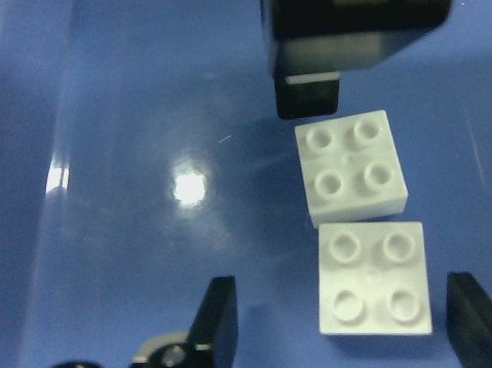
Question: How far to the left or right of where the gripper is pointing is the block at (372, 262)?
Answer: Right: 0.3 in.

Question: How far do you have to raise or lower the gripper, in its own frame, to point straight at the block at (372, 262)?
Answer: Up: 0.7 in.

